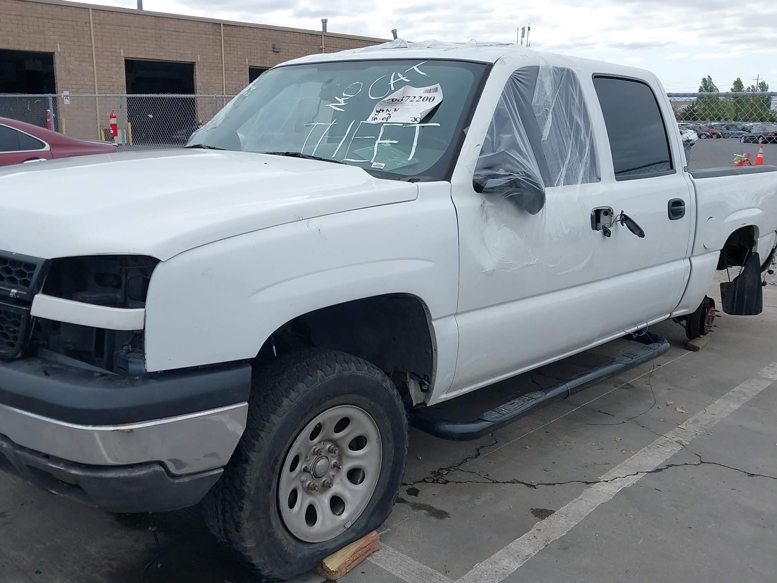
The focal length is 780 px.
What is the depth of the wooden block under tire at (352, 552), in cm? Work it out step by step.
Edges: (317, 573), (379, 538)
True span: about 28.8 cm
Span in pixels = sqrt((379 - 317)^2 + (573 - 538)^2) = 71 px
Depth = focal length * true span / span in pixels = 780 * 28.8 / 71 = 316.4 cm
